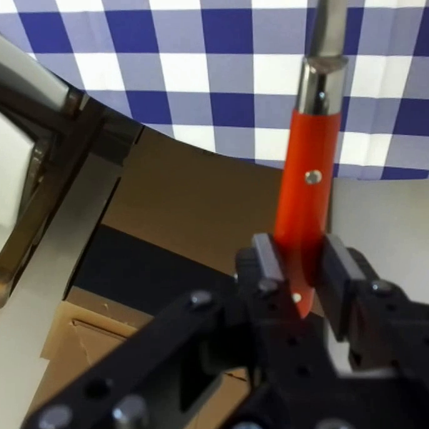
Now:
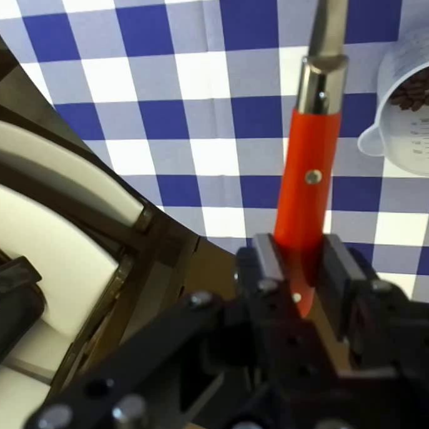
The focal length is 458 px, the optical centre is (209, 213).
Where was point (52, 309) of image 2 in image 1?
out of view
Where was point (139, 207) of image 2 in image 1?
[64, 89]
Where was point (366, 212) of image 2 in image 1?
[245, 56]
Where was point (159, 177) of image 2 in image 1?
[25, 18]
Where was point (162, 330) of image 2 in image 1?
on the gripper
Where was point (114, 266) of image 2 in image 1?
[31, 146]
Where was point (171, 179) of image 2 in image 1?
[38, 20]
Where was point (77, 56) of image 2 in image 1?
out of view
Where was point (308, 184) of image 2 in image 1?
moved
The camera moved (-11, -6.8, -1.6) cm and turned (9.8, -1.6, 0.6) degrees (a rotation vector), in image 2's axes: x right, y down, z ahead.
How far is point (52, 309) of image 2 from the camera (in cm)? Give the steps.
In image 1: out of view, so can't triangulate
Depth ≈ 100.3 cm
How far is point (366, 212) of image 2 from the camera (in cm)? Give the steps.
In image 1: (245, 56)
Lens distortion: small
Corrected for the turn = (245, 56) rotated by (-9.8, 1.6, -0.6) degrees = (255, 139)
Shift in x = 255 - 366 = -111 px
Pixels from centre = 255 - 209 = 46 px
Depth = (focal length × move right - pixels from centre × move ahead) / shift = (458 × (-11) - 46 × (-1.6)) / (-111) = (-5038 - (-73.6)) / (-111) = -4964.4 / (-111) = 44.7 cm
